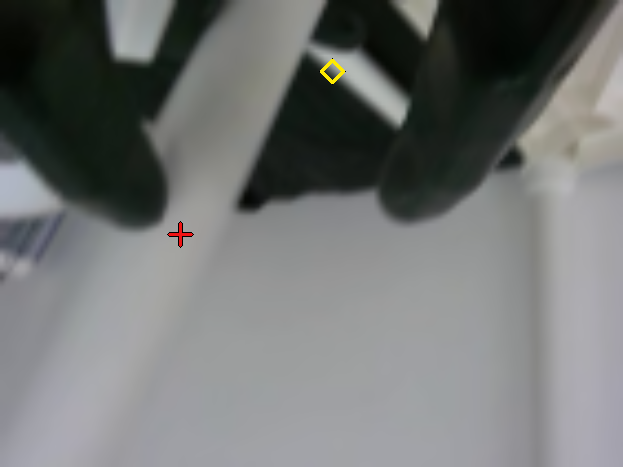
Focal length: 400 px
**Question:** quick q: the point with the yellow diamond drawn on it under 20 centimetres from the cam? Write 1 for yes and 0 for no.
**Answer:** 0

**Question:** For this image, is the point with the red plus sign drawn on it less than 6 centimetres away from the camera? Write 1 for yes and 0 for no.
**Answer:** 0

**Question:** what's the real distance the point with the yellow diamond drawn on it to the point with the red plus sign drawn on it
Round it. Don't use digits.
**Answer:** thirty-two centimetres

